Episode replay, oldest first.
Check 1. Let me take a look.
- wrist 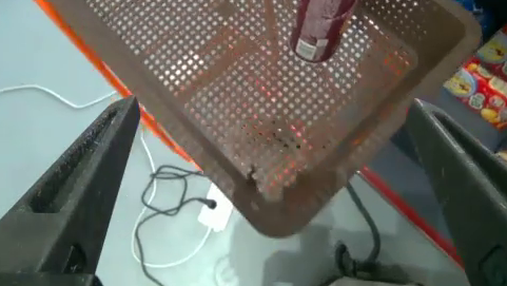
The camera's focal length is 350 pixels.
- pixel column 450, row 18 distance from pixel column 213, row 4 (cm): 32.4
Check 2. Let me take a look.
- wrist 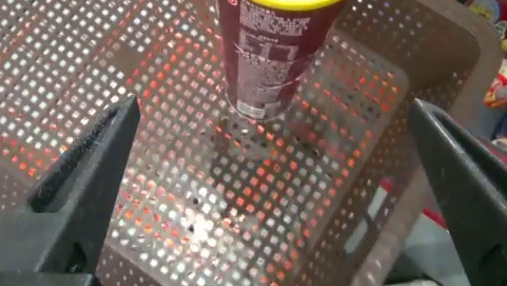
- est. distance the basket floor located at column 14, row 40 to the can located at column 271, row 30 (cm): 33.1
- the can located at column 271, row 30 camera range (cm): 15.2
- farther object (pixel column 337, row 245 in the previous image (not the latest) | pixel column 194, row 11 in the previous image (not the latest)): pixel column 337, row 245 in the previous image (not the latest)
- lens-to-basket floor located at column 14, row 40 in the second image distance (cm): 34.9
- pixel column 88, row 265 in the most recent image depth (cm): 8.7
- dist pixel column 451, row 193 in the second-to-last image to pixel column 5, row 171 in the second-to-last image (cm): 160.3
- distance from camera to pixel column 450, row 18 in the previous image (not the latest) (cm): 43.1
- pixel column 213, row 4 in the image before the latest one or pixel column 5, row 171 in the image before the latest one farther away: pixel column 5, row 171 in the image before the latest one
